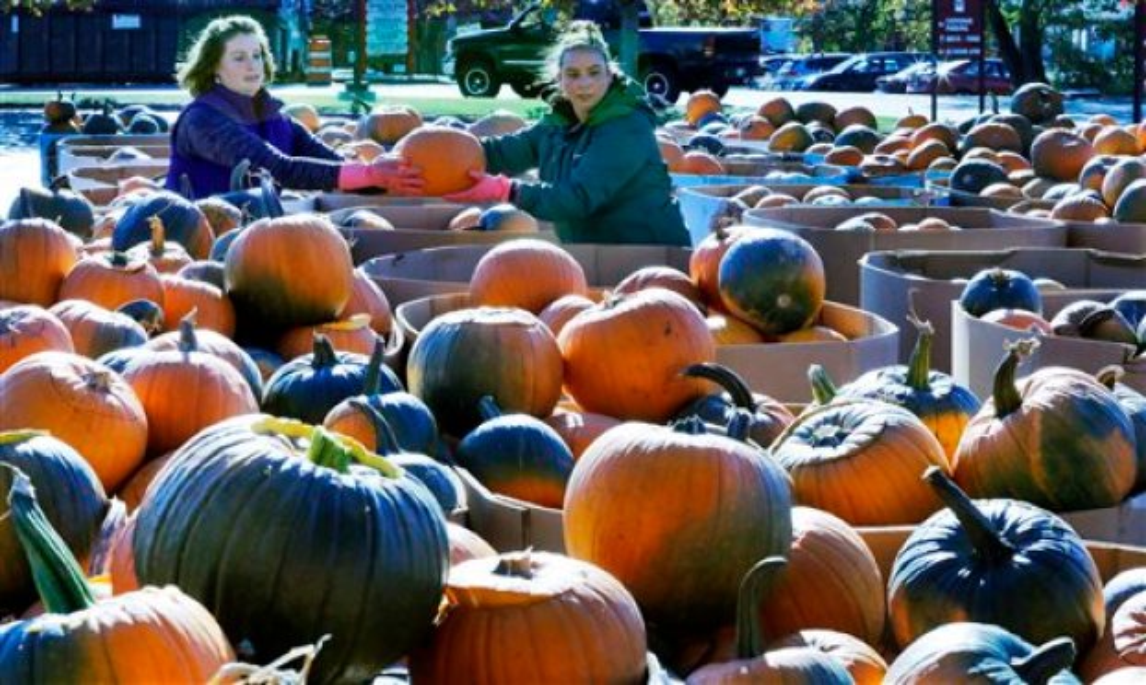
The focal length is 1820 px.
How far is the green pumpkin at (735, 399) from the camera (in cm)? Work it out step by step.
Edge pixels: (685, 374), (792, 414)
Real span ≈ 26.0 cm
Span in pixels = √((792 - 685)² + (414 - 374)²) = 114 px
Depth = focal length · real span / span in pixels = 1820 · 26.0 / 114 = 415.1 cm
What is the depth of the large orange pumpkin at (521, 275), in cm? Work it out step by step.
Edge pixels: (473, 271), (588, 289)
Real span ≈ 34.7 cm
Span in pixels = √((588 - 473)² + (289 - 271)²) = 116 px
Depth = focal length · real span / span in pixels = 1820 · 34.7 / 116 = 544.4 cm
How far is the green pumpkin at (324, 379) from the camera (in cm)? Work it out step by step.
Edge pixels: (261, 403), (383, 354)
Real span ≈ 29.0 cm
Span in pixels = √((383 - 261)² + (403 - 354)²) = 131 px
Depth = focal length · real span / span in pixels = 1820 · 29.0 / 131 = 402.9 cm
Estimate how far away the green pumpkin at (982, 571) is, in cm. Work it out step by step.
Edge pixels: (887, 581), (1101, 581)
Real span ≈ 34.0 cm
Span in pixels = 1101 - 887 = 214 px
Depth = focal length · real span / span in pixels = 1820 · 34.0 / 214 = 289.2 cm
